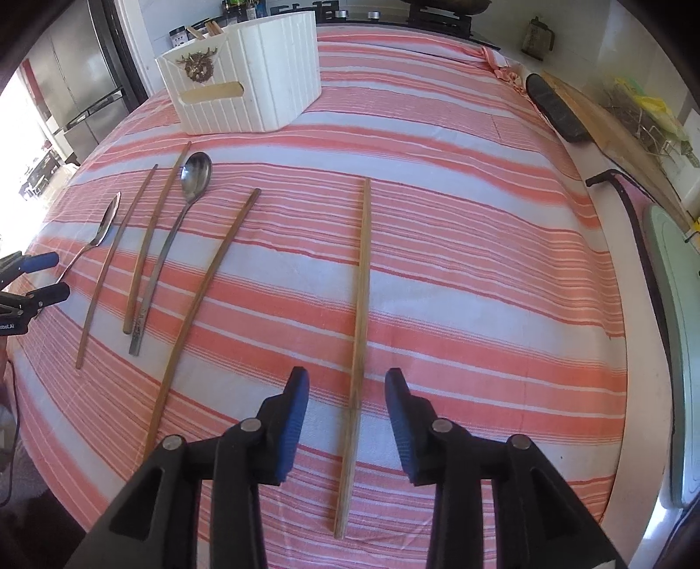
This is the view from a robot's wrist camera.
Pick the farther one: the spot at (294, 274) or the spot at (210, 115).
The spot at (210, 115).
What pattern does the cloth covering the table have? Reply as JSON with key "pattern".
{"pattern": "stripes"}
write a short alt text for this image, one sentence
A robot gripper reaches toward a chopstick on a kitchen table, with more chopsticks and spoons to the left.
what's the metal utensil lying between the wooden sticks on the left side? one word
Spoon
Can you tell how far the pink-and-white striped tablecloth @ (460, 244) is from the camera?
~16.8 centimetres.
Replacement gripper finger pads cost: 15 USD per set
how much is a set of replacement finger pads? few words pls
15 USD per set
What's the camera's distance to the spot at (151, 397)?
~13.0 centimetres.
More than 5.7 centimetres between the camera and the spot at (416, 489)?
Yes.
